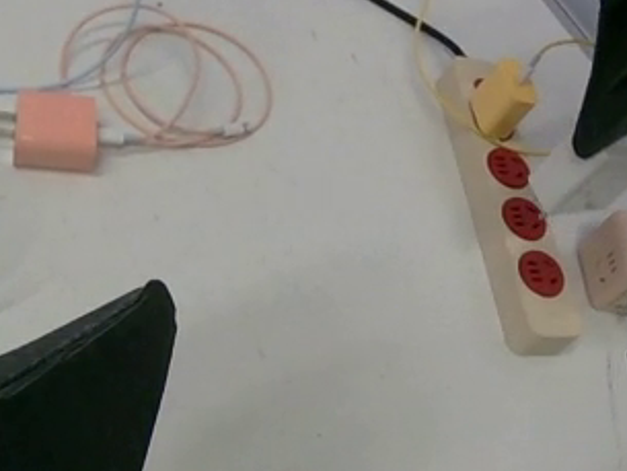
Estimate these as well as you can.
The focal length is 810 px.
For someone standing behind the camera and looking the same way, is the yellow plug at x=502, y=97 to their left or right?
Right
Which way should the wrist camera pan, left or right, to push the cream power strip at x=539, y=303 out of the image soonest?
Left
